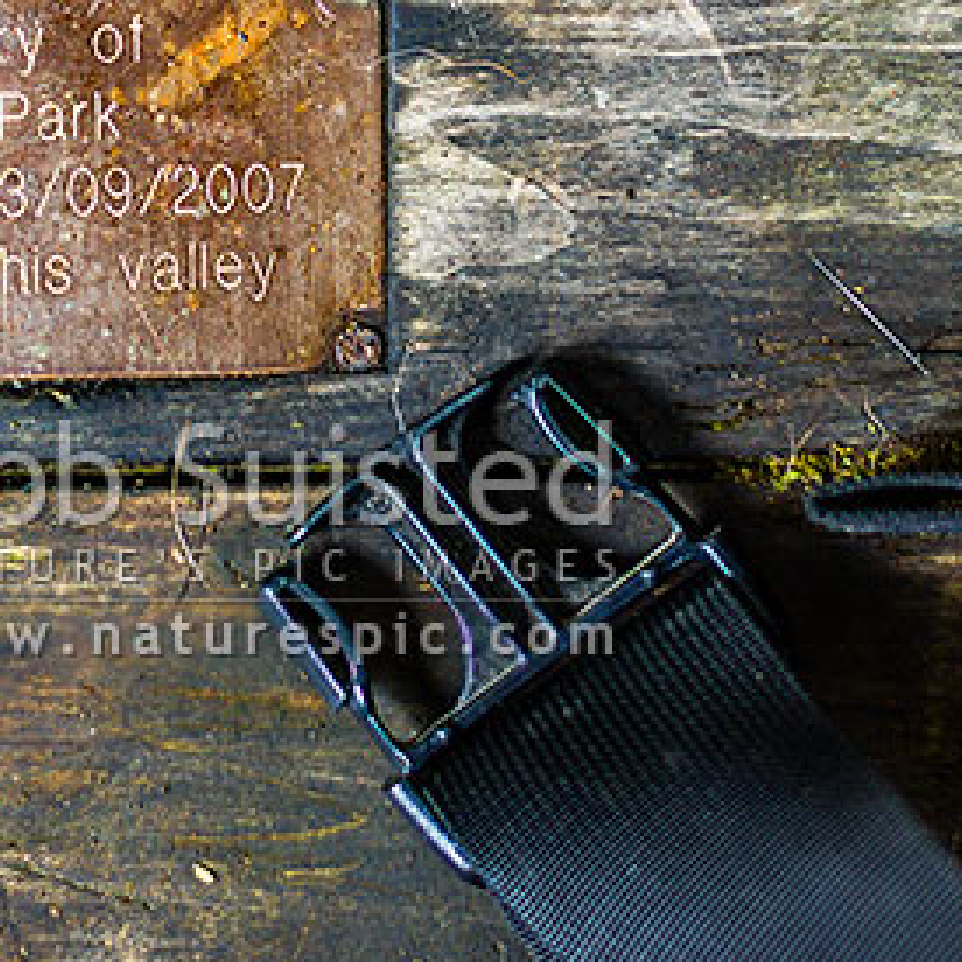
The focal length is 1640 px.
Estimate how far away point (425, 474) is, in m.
0.218
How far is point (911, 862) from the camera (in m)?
0.214
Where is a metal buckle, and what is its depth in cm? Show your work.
Position in the image: (474, 575)
Edges: (334, 708), (610, 439)
Apparent size = sqrt((610 - 334)**2 + (708 - 439)**2) = 385 px
True size ~ 5.1 cm
Distance from the camera = focal length * true size / apparent size = 1640 * 5.1 / 385 = 21.7 cm
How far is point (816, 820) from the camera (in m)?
0.217
